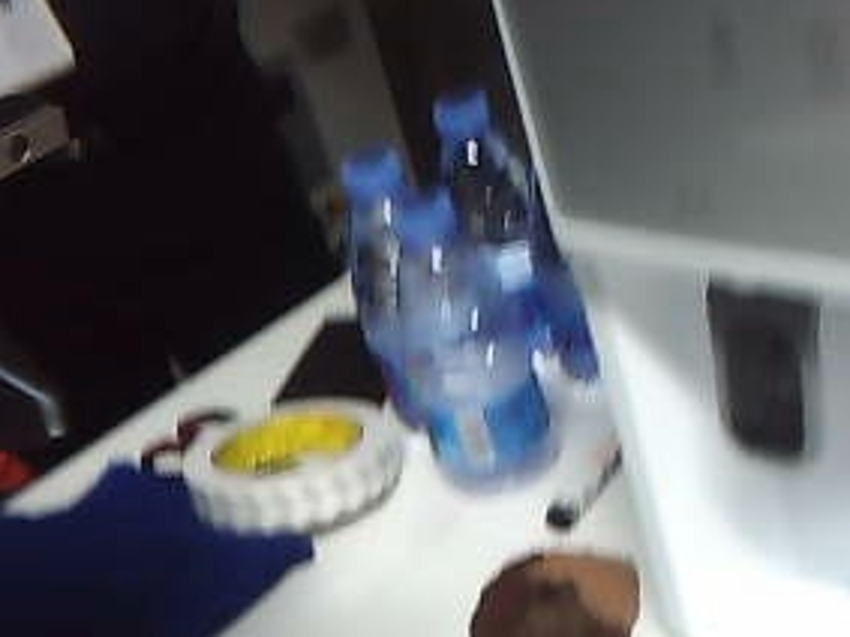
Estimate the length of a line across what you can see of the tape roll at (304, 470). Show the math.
Real size ≈ 11.4 cm
Edge pixels: (184, 465), (400, 465)
Size in pixels = 400 − 184 = 216 px
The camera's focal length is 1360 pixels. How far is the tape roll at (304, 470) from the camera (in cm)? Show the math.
Distance = focal length × real size ÷ size in pixels = 1360 × 11.4 ÷ 216 = 71.8 cm
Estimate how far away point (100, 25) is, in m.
1.05
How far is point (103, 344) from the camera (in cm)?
118.0
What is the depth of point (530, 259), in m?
0.78
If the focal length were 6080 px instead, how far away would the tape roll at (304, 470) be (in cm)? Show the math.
Distance = focal length × real size ÷ size in pixels = 6080 × 11.4 ÷ 216 = 320.9 cm
